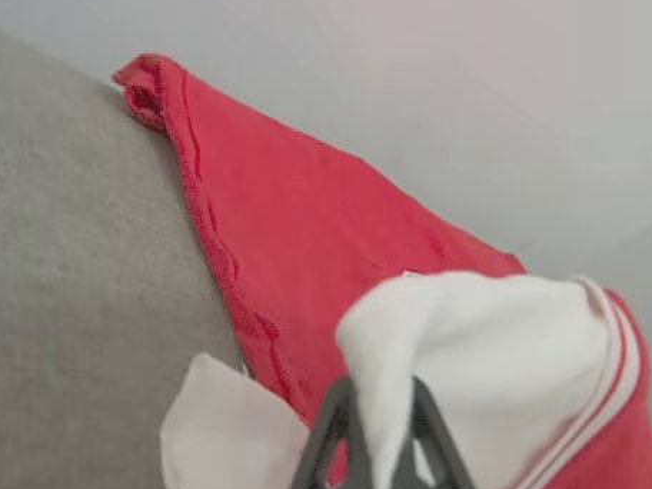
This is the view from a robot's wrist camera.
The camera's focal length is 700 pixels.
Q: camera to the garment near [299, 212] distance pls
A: About 0.335 m.
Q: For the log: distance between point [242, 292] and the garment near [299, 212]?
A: About 0.071 m.
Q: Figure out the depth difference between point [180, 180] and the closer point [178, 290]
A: About 0.045 m.
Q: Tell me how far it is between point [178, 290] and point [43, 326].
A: About 0.056 m.
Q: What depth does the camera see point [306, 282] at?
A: About 0.307 m.
